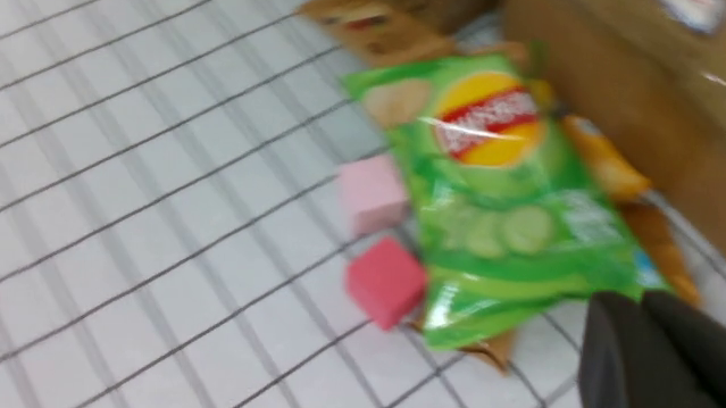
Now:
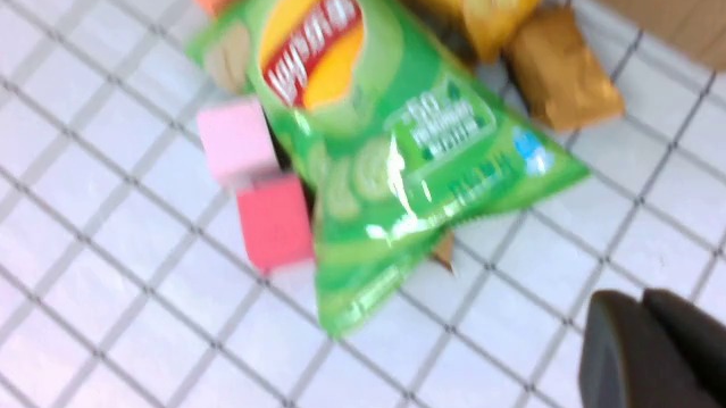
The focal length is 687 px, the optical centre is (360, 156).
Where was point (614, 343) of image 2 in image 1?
on the gripper
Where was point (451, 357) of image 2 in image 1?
out of view
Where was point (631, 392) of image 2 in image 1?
on the gripper
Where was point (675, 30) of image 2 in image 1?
out of view
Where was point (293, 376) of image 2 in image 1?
out of view
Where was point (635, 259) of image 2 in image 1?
out of view
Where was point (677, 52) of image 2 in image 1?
out of view
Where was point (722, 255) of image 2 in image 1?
out of view
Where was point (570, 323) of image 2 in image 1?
out of view
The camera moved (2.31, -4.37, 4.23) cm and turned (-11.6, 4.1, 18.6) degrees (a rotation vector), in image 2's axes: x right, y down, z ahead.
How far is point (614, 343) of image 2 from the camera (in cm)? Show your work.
Same point in image 1: it moves with the camera, so can't triangulate
Depth ≈ 9.9 cm
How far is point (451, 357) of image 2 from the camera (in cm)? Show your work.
Same point in image 1: out of view, so can't triangulate
Depth ≈ 37.4 cm
